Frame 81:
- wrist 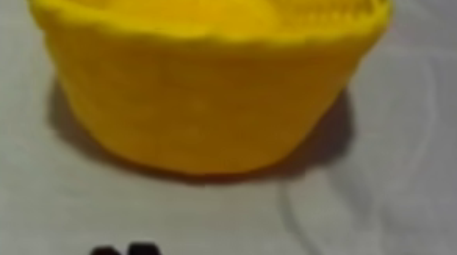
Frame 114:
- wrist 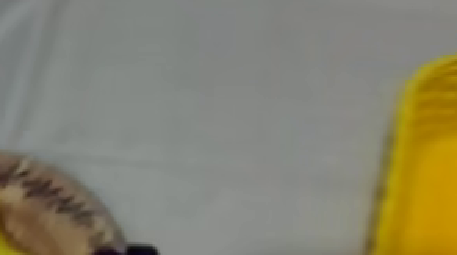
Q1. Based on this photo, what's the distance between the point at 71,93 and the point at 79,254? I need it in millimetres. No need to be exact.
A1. Roughly 154 millimeters.

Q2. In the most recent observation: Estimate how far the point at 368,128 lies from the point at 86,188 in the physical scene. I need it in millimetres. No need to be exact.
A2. Somewhere around 237 millimeters.

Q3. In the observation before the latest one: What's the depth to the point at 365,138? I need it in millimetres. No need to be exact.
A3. It's about 375 millimeters away.

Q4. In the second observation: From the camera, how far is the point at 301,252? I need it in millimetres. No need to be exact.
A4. Close to 453 millimeters.

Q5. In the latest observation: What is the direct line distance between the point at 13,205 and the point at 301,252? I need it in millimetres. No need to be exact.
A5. Estimated: 244 millimeters.

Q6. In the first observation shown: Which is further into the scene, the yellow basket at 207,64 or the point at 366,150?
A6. The point at 366,150 is further.

